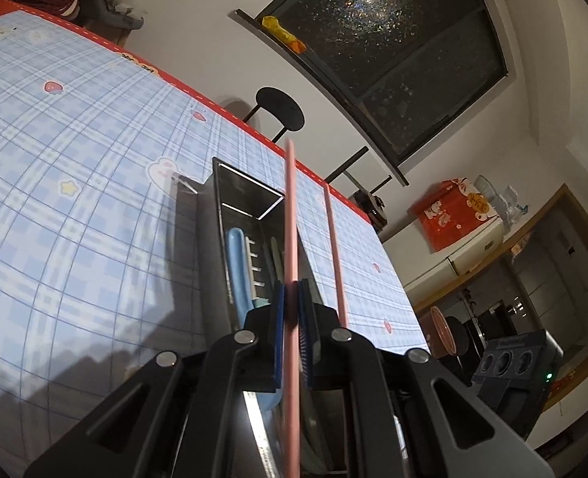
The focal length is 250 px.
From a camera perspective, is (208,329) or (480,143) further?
(480,143)

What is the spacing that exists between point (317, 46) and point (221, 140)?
1076mm

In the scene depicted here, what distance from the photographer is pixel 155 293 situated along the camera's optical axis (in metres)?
0.140

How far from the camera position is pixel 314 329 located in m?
0.085

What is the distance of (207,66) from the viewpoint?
0.859 metres

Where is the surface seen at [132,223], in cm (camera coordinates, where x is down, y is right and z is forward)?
(-1.0, -11.7, 15.3)

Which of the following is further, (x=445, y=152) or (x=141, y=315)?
(x=445, y=152)

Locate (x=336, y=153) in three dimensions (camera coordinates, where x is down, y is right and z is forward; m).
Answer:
(-0.504, 0.256, 1.402)

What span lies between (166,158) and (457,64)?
1878 mm

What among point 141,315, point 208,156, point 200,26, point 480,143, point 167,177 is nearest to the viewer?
point 141,315

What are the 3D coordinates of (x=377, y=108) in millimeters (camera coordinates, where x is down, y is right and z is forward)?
(-813, 531, 1348)

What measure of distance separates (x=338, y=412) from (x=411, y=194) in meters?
1.948

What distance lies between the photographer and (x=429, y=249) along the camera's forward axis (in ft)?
5.390

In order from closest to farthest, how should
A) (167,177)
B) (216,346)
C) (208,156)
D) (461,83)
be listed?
(216,346) → (167,177) → (208,156) → (461,83)

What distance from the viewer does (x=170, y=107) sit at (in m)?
0.276

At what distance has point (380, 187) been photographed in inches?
65.58

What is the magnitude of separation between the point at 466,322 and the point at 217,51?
388.4 centimetres

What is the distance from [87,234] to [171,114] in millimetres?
222

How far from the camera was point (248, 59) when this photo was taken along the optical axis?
0.886 metres

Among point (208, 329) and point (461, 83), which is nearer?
point (208, 329)

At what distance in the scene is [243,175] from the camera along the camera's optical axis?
0.754ft

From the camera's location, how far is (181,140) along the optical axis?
0.837 feet

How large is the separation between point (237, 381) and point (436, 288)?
2.098 m
